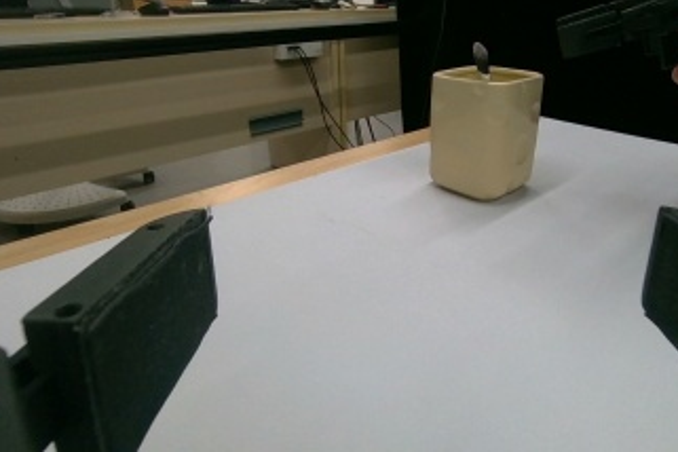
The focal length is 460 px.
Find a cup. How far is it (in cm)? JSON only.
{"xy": [484, 108], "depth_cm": 38.3}
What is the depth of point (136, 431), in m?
0.07
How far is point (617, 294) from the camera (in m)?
0.29
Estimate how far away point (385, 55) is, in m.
1.79
